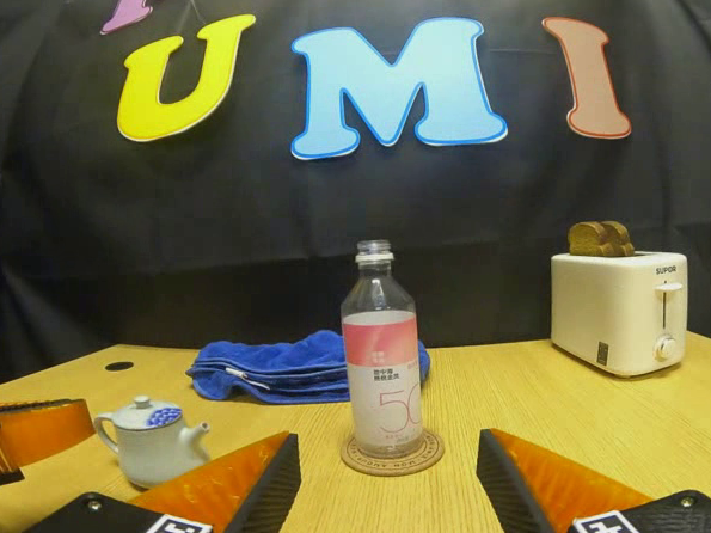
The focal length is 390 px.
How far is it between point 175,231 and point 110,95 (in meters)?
0.409

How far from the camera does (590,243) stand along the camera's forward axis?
1.386ft

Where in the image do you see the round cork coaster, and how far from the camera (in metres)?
(393,457), 0.272 metres

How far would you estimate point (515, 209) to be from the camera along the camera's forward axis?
1.774 feet

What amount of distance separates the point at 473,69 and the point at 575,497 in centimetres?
65.1

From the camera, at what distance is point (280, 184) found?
0.589 meters

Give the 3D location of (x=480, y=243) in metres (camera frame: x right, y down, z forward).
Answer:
(0.188, -0.040, 0.552)

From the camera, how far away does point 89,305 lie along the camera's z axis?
2.100 ft

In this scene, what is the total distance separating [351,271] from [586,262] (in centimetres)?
33.6

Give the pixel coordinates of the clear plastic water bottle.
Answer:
[381,367]

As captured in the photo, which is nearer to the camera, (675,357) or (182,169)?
(675,357)

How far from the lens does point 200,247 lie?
62.2 centimetres

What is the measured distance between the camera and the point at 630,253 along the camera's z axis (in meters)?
0.389

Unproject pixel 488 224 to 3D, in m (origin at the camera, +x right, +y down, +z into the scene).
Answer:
(0.198, -0.073, 0.548)

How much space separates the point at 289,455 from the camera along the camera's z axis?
0.414 ft

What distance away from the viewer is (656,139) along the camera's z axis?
0.496 metres

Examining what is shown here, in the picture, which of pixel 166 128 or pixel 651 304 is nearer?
pixel 651 304

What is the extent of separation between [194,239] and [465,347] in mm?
495

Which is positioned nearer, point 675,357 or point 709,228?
point 675,357
